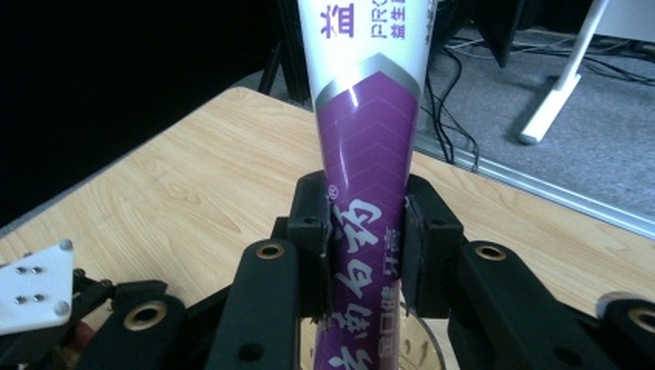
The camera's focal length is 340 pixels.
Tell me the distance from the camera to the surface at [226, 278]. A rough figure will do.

The surface at [226, 278] sits about 1 foot away.

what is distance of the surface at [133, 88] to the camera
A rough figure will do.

It's roughly 3 feet from the lens.

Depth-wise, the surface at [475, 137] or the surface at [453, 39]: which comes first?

The closer one is the surface at [475, 137].

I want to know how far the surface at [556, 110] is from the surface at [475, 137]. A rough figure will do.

Around 1 foot.

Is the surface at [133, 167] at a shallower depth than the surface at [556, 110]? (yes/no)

Yes.

